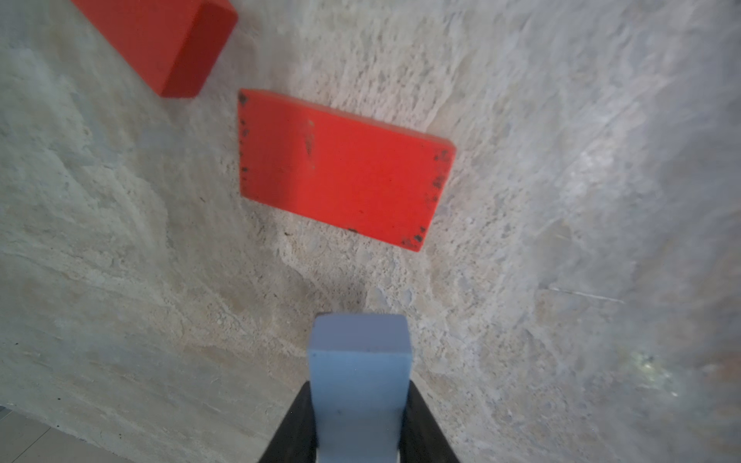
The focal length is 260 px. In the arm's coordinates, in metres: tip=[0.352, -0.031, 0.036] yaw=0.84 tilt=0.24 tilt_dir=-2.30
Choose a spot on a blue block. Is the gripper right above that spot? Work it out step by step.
Blue block: pixel (359, 373)
Spot straight below the gripper: (360, 388)
Gap right in the image ≈ 0.003 m
Gap up in the image ≈ 0.028 m
Image right, in the arm's axes = (cos(yaw), sin(yaw)) = (cos(0.84), sin(0.84)) = (0.667, 0.745)
Image up, in the arm's axes = (-sin(yaw), cos(yaw)) = (-0.745, 0.667)
Move = gap right × image right + gap up × image up = 0.003 × (0.667, 0.745) + 0.028 × (-0.745, 0.667) = (-0.019, 0.021) m
Target = tip + move = (0.352, -0.031) + (-0.019, 0.021) = (0.333, -0.010) m
Length of the move = √((-0.019)² + 0.021²) = 0.028 m
Lined up (within 0.02 m)? 0.028 ≥ 0.02, so no
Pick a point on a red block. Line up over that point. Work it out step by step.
Red block: pixel (161, 39)
Spot straight below the gripper: (360, 388)
Gap right in the image ≈ -0.055 m
Gap up in the image ≈ 0.102 m
Image right, in the arm's axes = (cos(yaw), sin(yaw)) = (cos(0.84), sin(0.84)) = (0.667, 0.745)
Image up, in the arm's axes = (-sin(yaw), cos(yaw)) = (-0.745, 0.667)
Move = gap right × image right + gap up × image up = -0.055 × (0.667, 0.745) + 0.102 × (-0.745, 0.667) = (-0.113, 0.027) m
Target = tip + move = (0.352, -0.031) + (-0.113, 0.027) = (0.239, -0.004) m
Length of the move = √((-0.113)² + 0.027²) = 0.116 m
Already lined up (within 0.02 m)? 0.116 ≥ 0.02, so no
